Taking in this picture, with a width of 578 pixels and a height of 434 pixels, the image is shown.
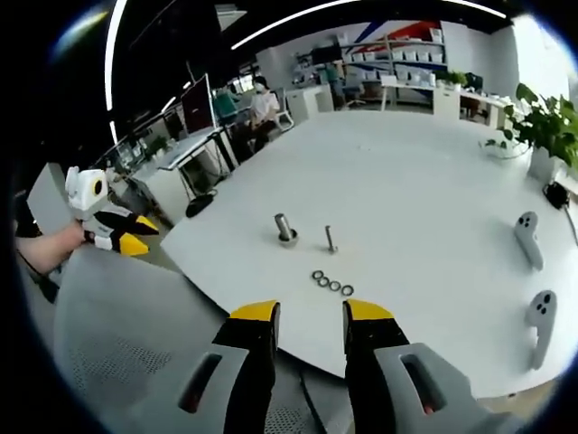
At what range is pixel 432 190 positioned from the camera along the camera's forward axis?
1.209 feet

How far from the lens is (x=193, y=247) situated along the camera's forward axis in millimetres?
430

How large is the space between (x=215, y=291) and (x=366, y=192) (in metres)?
0.382

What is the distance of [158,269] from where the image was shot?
309mm

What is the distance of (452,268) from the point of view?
22.9 centimetres

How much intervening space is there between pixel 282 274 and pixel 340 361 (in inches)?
6.80

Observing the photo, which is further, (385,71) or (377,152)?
(385,71)

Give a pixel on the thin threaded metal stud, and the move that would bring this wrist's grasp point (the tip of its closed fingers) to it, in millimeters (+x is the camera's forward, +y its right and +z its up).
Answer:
(331, 245), offset (185, 34, 9)

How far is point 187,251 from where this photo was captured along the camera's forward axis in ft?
1.389

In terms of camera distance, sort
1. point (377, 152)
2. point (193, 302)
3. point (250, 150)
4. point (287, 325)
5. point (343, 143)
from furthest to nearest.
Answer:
point (250, 150), point (343, 143), point (377, 152), point (193, 302), point (287, 325)

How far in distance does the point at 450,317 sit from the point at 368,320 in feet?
0.714

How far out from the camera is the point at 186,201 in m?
1.895

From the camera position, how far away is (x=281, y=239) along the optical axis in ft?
1.165

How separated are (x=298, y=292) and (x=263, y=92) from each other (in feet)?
8.531

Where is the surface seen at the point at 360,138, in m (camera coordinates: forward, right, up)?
(0.665, 0.215, 0.298)

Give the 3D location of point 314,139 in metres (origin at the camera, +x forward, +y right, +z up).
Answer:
(0.756, 0.044, 0.324)

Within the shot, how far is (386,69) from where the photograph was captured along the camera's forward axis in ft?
11.179

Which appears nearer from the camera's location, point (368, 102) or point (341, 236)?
point (341, 236)
